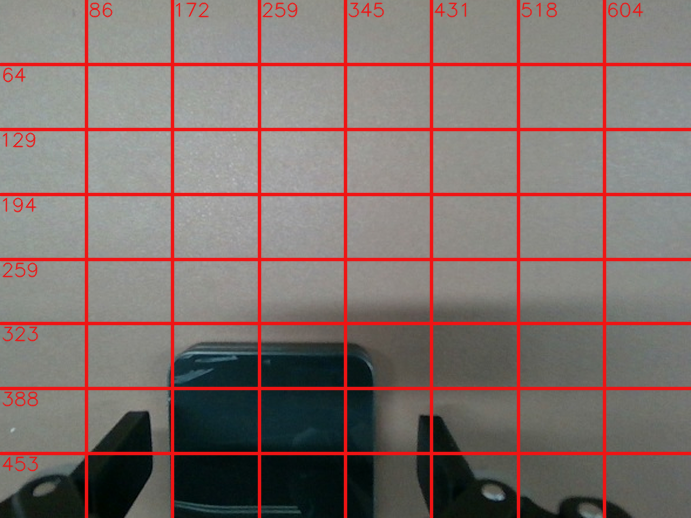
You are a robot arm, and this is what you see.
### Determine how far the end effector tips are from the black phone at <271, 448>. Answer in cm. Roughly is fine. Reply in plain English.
Distance from the fingertips to the black phone at <271, 448>: 1cm.

